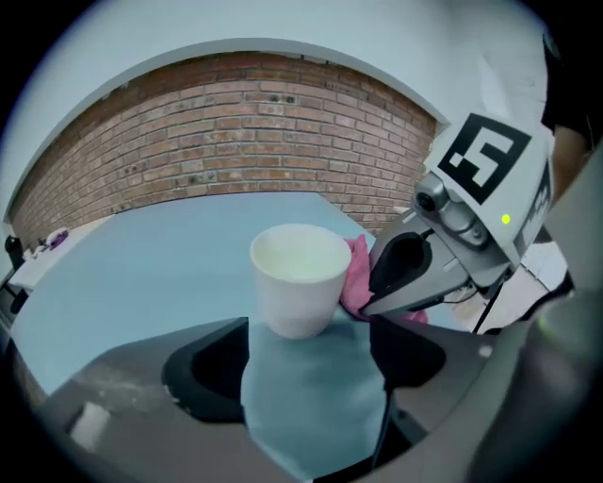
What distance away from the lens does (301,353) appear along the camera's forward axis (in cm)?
12.1

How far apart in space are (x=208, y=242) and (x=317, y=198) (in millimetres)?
473

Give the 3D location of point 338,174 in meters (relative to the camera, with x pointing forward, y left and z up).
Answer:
(0.696, -0.180, 0.369)

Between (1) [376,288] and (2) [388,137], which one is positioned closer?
(1) [376,288]

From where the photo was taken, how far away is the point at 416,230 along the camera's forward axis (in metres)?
0.109

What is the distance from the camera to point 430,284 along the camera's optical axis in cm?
8.4

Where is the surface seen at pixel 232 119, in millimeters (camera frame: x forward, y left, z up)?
(443, 305, 528)

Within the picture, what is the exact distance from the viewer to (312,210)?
18.25 inches

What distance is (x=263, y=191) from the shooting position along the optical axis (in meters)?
0.649

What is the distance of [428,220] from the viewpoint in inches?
3.87

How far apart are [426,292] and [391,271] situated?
0.053m

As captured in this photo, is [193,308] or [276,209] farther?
[276,209]

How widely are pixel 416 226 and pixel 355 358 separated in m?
0.142

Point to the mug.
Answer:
[300,278]

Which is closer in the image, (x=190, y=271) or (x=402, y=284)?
(x=402, y=284)

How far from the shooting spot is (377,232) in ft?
3.231

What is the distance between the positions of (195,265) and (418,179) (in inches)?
50.61

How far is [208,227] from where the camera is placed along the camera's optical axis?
322mm
